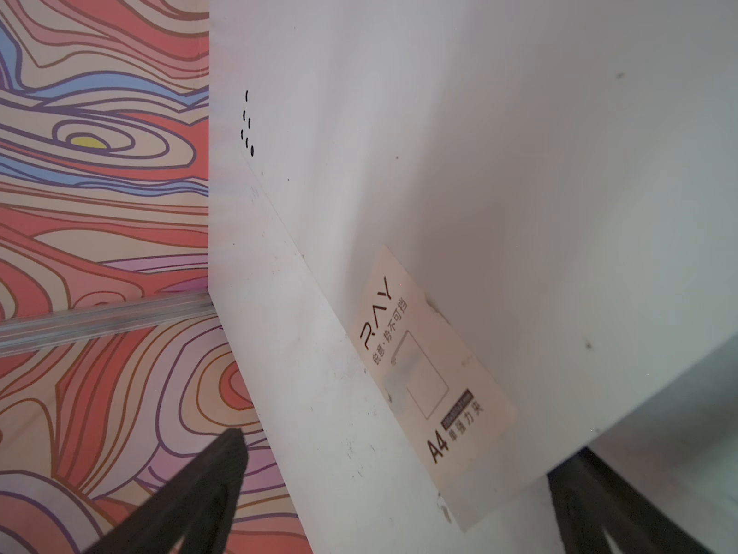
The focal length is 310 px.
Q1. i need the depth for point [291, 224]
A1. The range from the camera to point [291, 224] is 25cm.

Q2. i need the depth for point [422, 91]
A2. The range from the camera to point [422, 91] is 12cm.

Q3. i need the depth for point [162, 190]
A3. The range from the camera to point [162, 190] is 49cm.

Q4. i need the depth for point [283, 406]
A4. The range from the camera to point [283, 406] is 35cm.

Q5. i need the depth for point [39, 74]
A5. The range from the camera to point [39, 74] is 36cm.

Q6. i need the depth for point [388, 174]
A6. The range from the camera to point [388, 174] is 14cm.

